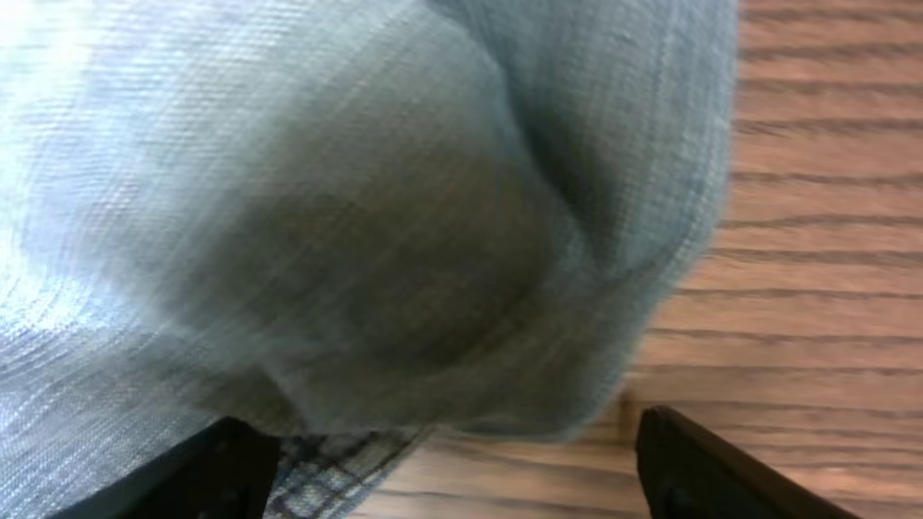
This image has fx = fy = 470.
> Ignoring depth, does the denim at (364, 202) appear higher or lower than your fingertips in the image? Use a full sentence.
In the image, the denim at (364, 202) appears higher than the fingertips.
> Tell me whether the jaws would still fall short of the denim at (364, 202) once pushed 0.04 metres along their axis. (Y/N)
N
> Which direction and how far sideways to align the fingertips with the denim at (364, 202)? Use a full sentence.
Compared with the fingertips, the denim at (364, 202) sits off to the side by 0.8 inches to the left.
